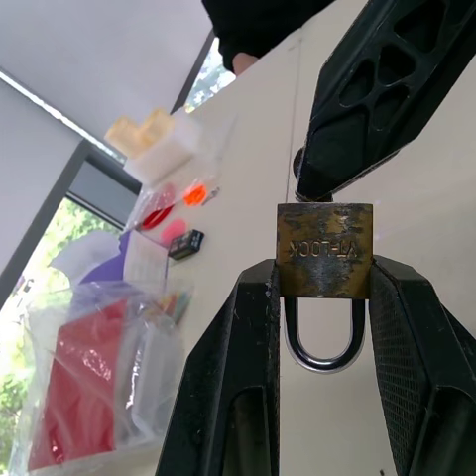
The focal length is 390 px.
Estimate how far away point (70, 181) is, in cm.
82.5
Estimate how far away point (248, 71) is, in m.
0.718
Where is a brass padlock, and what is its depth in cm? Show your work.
Pixel: (325, 250)
Opposite edges: (276, 251), (372, 251)
Size in the image = 372 - 276 = 96 px
Physical size ≈ 2.5 cm
Distance = focal length × physical size / size in the image = 390 × 2.5 / 96 = 10.2 cm
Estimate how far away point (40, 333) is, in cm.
38.1
